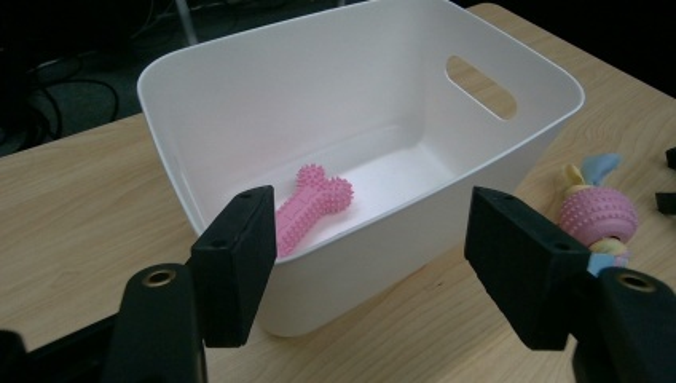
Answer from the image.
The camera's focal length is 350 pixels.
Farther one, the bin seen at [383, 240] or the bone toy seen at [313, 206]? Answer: bone toy
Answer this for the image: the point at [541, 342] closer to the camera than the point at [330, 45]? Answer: yep
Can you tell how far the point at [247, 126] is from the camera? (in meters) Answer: 0.307
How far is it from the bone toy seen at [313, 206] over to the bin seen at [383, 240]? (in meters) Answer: 0.128
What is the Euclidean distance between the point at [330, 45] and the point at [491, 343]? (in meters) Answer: 0.278
